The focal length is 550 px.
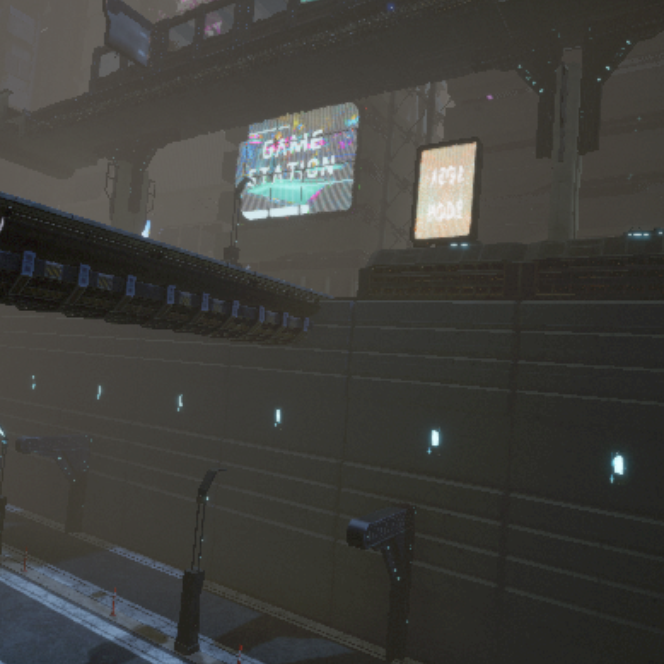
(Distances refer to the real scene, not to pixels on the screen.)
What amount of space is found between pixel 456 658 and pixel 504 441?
7.09 metres

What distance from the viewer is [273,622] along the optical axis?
19640 millimetres

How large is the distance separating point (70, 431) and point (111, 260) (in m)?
19.0

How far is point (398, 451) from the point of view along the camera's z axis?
19185 millimetres

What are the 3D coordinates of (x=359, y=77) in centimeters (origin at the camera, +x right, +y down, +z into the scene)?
(126, -1203, 2604)

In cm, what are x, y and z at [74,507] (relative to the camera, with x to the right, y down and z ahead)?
(-1310, 894, 2737)

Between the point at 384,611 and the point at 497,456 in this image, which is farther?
the point at 384,611

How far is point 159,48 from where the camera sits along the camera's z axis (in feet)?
96.5

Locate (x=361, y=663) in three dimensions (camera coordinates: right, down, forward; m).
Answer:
(0.91, 10.61, 17.38)

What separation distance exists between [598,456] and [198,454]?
16039mm

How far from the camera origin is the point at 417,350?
62.6ft

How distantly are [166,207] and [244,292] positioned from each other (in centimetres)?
3589

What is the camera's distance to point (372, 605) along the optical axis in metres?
19.0

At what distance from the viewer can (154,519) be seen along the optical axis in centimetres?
2516

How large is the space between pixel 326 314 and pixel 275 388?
3.72m

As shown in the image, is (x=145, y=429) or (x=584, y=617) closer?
(x=584, y=617)

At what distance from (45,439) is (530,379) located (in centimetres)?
2199

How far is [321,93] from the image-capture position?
27731mm

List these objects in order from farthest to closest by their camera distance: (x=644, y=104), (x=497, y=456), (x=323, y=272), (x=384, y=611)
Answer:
(x=323, y=272), (x=644, y=104), (x=384, y=611), (x=497, y=456)

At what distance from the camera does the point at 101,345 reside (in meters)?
28.3

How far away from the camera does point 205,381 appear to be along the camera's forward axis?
2419cm

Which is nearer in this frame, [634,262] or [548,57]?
[634,262]

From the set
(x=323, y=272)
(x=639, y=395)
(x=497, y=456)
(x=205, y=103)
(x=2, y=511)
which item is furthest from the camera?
(x=323, y=272)
